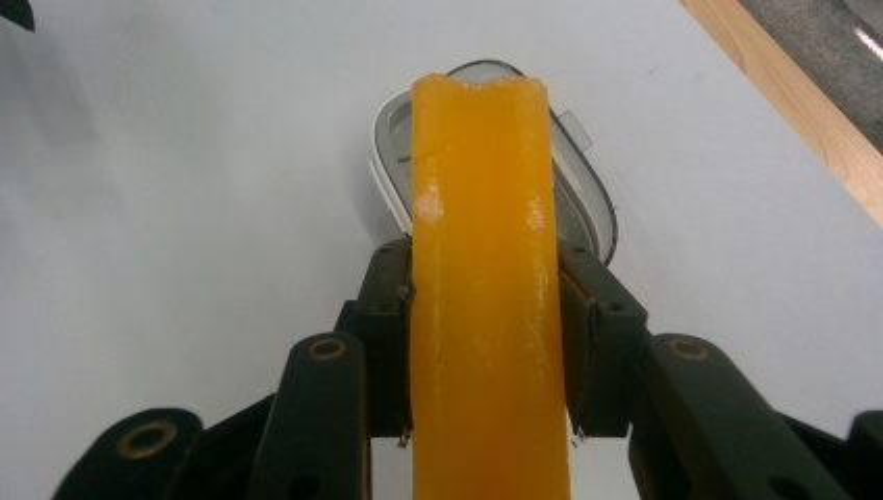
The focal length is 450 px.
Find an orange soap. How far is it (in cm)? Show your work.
Pixel: (486, 303)
Endpoints: (414, 290), (558, 285)
Apparent span = √((558 − 414)² + (290 − 285)²) = 144 px
Physical span ≈ 2.8 cm
Distance from the camera = focal length × physical span / apparent span = 450 × 2.8 / 144 = 8.8 cm
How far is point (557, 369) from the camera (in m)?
0.084
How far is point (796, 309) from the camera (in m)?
0.240
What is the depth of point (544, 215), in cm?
8.9
